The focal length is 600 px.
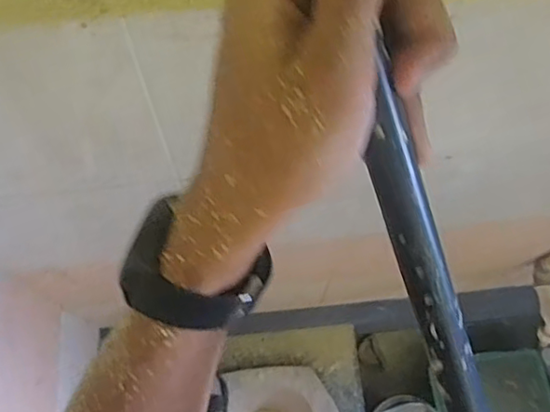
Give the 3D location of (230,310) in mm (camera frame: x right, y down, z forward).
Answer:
(-19, 45, 260)

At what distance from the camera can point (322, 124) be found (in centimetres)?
19.1

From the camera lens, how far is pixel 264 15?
19.1cm

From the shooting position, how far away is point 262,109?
195 mm

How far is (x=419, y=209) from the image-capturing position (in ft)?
0.756

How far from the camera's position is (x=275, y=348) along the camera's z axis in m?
1.561

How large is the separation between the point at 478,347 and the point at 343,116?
1.681 metres

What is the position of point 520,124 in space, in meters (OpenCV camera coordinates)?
(0.241, -0.081, 0.588)

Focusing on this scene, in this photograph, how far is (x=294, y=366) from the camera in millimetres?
1484

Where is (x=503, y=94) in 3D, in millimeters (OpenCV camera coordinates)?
(219, -107, 575)

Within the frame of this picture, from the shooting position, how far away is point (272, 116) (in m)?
0.195

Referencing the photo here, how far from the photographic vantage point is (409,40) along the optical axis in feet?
0.679

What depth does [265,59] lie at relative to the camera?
0.192 metres

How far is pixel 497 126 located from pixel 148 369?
45.7cm
